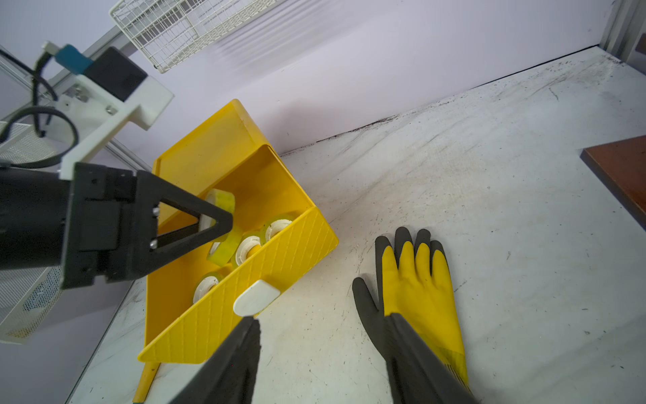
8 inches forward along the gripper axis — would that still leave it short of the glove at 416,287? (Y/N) N
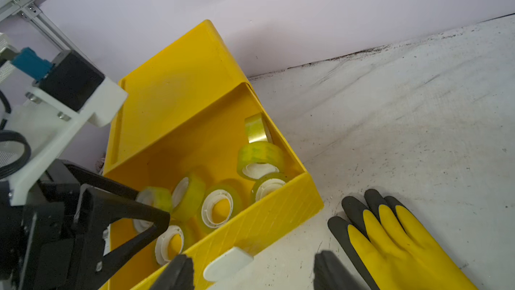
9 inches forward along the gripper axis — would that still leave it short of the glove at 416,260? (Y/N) N
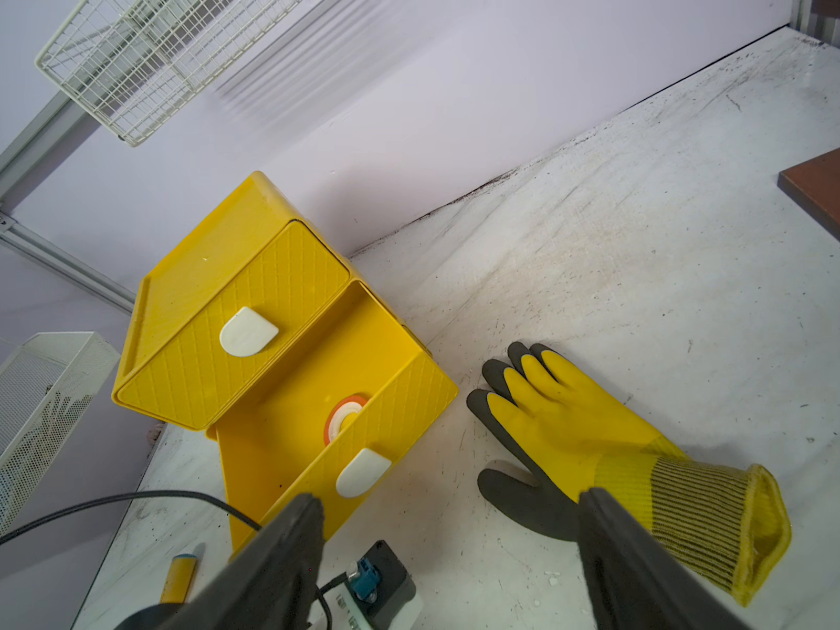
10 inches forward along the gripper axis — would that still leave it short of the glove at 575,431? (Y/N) N
